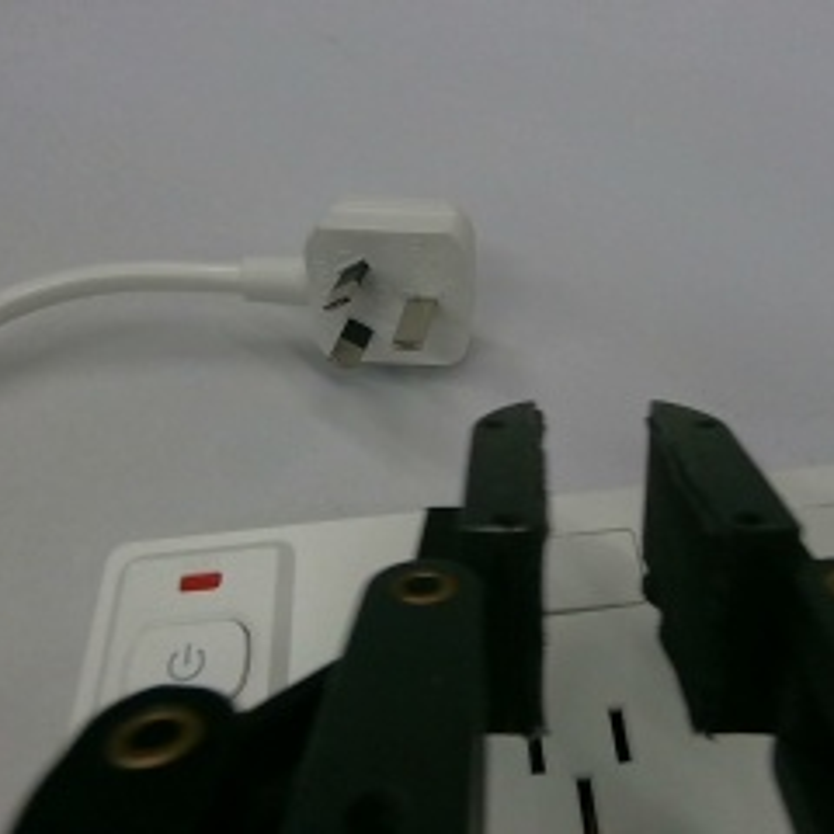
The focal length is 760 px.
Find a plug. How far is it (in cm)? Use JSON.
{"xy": [390, 248], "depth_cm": 16.3}
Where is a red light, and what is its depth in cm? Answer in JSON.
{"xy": [199, 582], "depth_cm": 12.5}
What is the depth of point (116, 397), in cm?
18.2
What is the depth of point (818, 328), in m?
0.195
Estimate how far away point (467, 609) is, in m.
0.067
